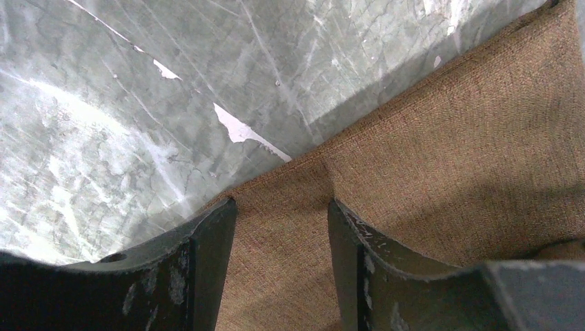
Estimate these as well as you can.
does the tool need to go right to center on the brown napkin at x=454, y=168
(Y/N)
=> Y
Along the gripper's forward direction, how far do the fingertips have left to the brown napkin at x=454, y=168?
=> 1.6 cm
